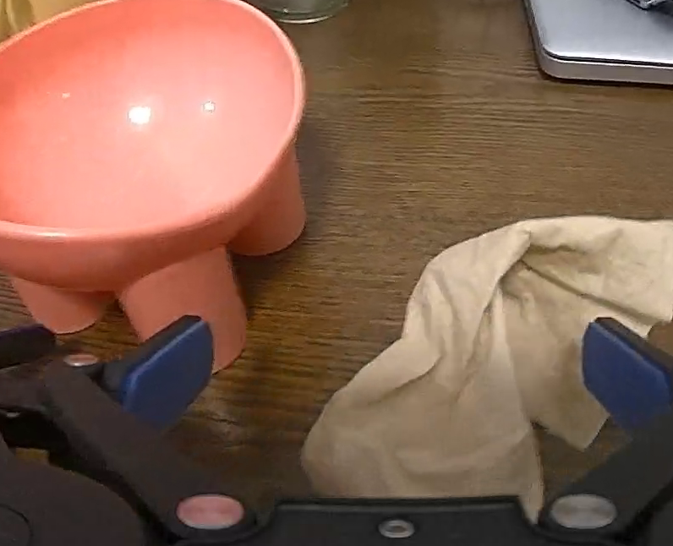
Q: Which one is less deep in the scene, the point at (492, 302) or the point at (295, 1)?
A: The point at (492, 302).
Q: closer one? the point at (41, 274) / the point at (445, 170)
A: The point at (41, 274).
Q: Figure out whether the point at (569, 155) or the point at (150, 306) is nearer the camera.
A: The point at (150, 306).
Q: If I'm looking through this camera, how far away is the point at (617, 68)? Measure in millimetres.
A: About 306 mm.
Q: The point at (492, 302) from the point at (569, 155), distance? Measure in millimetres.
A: About 143 mm.
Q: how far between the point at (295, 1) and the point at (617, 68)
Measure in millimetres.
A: About 210 mm.
